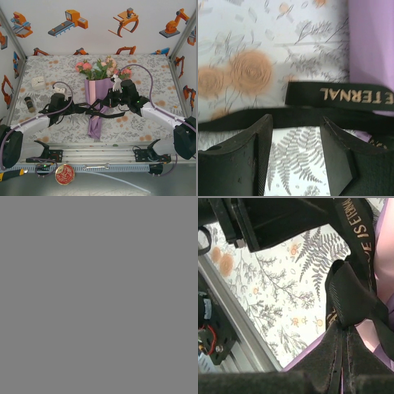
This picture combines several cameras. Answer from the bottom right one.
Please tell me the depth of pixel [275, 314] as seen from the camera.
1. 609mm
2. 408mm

2. 408mm

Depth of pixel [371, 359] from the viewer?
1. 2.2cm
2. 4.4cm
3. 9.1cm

3. 9.1cm

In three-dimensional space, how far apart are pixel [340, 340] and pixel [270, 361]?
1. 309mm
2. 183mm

1. 309mm

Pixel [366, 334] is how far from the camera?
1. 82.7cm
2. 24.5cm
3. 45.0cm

2. 24.5cm

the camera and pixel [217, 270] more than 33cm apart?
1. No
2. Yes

2. Yes

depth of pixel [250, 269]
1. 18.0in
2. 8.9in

1. 18.0in

